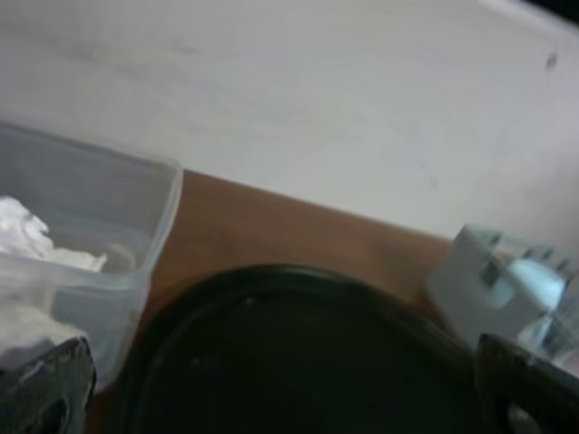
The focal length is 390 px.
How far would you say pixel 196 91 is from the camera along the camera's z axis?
1.815ft

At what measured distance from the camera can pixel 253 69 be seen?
1.811 ft

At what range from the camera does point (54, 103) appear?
53.3 cm

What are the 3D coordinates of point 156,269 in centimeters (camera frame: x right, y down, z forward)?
(-13.3, 5.2, 38.9)

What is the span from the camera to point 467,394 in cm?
38.5

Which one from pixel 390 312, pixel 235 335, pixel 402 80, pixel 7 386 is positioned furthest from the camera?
pixel 402 80

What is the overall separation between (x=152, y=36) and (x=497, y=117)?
0.54m

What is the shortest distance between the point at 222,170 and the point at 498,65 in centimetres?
45.6

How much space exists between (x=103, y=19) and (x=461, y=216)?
2.133 ft

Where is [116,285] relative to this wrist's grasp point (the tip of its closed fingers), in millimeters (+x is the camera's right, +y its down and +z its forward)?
(-91, 2, 113)

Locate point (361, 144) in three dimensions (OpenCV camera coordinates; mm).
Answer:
(115, -117, 627)

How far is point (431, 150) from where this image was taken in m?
0.65

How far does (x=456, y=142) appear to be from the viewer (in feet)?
2.13

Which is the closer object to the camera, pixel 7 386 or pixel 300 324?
pixel 7 386

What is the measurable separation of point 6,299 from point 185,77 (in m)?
0.40

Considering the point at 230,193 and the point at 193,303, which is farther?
the point at 230,193

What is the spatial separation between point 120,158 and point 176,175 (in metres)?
0.06

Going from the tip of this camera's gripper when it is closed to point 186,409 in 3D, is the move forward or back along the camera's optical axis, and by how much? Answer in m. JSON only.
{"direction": "forward", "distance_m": 0.174}

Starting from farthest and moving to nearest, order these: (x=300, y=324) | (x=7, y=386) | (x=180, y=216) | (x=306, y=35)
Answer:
(x=306, y=35)
(x=180, y=216)
(x=300, y=324)
(x=7, y=386)

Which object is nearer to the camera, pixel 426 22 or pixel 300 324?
pixel 300 324

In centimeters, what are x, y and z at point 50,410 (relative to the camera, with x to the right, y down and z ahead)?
(-4.8, 3.9, 7.8)

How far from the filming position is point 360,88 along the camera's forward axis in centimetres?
58.5

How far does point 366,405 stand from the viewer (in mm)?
330

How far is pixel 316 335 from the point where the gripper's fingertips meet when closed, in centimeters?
30.3

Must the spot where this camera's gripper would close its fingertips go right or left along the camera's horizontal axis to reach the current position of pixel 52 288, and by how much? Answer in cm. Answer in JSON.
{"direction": "left", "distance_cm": 12.2}

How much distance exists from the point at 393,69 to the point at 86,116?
448mm

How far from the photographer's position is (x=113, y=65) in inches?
20.55
